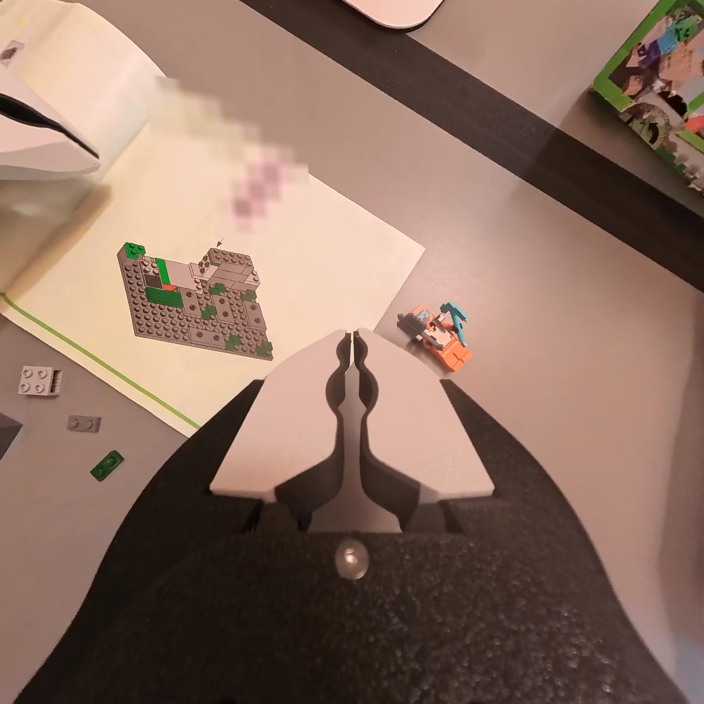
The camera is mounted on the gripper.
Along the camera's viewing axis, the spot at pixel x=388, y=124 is 0.202 m out.
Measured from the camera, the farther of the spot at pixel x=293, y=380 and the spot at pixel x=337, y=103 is the spot at pixel x=337, y=103.
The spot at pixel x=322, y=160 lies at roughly 0.197 m from the camera.
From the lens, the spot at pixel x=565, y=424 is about 0.183 m away.
